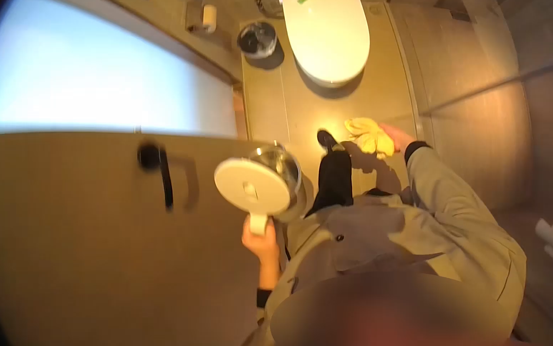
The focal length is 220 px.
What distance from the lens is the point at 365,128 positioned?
618mm

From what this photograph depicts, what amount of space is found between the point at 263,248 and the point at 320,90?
1.07 m

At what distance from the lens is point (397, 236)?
0.770 ft

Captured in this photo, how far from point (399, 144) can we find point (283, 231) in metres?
0.41

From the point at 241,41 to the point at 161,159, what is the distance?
3.183 feet

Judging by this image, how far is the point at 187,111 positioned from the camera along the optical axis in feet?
2.72

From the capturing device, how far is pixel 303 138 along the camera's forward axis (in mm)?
1295

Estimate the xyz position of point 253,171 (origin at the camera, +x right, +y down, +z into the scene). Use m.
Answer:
(-0.034, -0.002, 0.326)

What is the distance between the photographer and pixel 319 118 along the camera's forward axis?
126.7cm

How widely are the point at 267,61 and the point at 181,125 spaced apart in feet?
2.34

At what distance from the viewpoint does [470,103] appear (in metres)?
0.94

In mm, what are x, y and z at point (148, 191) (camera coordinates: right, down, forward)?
(-255, 34, 384)

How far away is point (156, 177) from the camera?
15.48 inches

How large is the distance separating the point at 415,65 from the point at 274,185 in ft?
4.28

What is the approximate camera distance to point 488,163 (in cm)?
95.2

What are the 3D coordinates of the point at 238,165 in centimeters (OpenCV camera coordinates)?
(-5.7, -1.1, 32.5)

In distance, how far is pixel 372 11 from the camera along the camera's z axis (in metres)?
1.07
